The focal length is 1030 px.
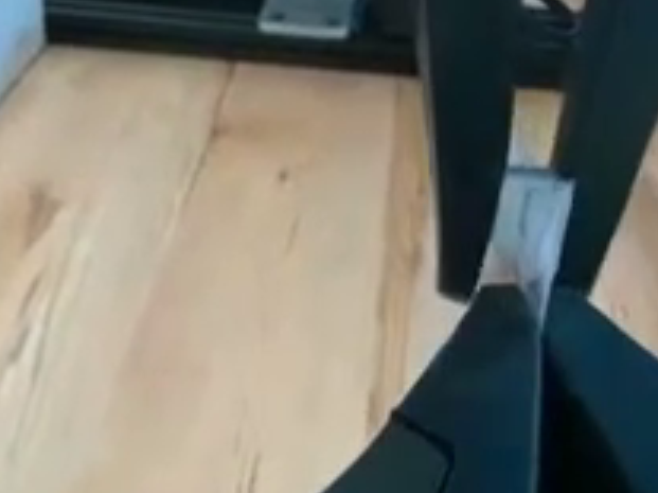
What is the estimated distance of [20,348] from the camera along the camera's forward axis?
1.266 feet

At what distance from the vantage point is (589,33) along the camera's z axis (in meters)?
0.115

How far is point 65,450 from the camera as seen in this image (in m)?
0.348

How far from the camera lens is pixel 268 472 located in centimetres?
34.3

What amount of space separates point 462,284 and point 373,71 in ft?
1.528

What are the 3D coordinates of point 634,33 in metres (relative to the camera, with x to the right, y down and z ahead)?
(0.035, -0.024, 0.112)

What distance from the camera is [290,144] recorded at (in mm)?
508

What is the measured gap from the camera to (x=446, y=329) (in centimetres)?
40.3

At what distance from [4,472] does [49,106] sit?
239 millimetres

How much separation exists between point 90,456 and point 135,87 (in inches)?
9.99

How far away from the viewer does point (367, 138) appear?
20.36 inches

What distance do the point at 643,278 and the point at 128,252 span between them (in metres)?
0.216

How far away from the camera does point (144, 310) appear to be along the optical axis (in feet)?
1.332

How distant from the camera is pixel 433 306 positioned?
0.414 metres

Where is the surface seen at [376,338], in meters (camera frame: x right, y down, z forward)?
(0.019, 0.034, 0.396)

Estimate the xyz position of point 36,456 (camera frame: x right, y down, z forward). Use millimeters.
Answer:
(-92, 66, 346)

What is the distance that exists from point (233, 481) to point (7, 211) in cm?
18.0
